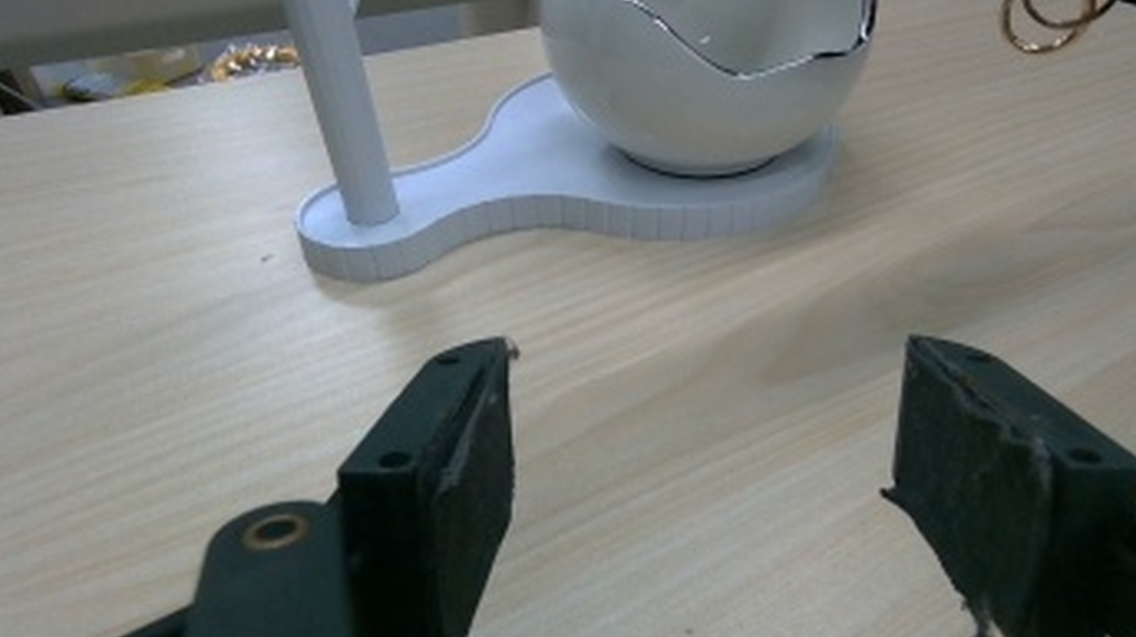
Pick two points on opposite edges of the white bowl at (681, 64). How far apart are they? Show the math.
Real span ≈ 12.0 cm
Edge pixels: (549, 57), (863, 57)
Span in pixels = 863 - 549 = 314 px
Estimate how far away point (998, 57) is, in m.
0.468
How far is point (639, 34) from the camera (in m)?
0.247
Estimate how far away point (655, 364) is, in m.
0.239
